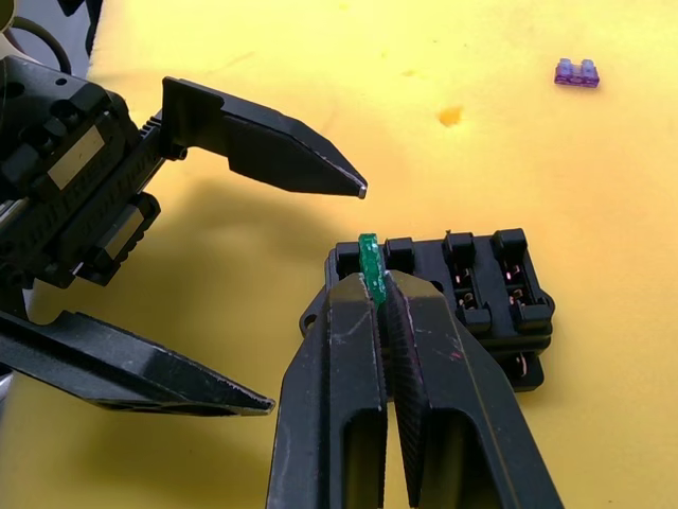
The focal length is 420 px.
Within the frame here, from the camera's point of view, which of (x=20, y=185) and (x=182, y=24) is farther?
(x=182, y=24)

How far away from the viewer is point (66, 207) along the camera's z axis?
0.124 meters

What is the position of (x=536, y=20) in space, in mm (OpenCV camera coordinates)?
(105, -125, 221)

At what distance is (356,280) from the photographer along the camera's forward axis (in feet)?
0.315

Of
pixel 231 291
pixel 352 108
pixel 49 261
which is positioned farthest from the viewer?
pixel 352 108

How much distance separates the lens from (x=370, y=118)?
19.5 centimetres

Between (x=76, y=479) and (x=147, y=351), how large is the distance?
66 millimetres

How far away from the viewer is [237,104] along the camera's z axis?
0.148m

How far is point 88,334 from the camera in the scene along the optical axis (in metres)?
0.102

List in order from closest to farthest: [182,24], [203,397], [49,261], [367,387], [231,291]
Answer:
1. [367,387]
2. [203,397]
3. [49,261]
4. [231,291]
5. [182,24]

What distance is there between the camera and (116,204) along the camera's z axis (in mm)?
140

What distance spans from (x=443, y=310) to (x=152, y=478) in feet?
0.357

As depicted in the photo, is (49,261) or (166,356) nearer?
(166,356)

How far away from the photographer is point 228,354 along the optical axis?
14.3 centimetres

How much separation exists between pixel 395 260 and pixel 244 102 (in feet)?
0.262

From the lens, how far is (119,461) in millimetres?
129

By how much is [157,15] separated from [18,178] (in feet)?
0.667

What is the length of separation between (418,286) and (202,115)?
0.110 m

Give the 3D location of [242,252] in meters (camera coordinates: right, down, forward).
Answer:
(-0.039, 0.000, 0.163)

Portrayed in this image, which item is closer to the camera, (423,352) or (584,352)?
(423,352)

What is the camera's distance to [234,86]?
0.216m

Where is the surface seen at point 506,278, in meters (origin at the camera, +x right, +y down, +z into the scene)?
(0.050, 0.008, 0.127)

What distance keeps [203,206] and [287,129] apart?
0.057 meters
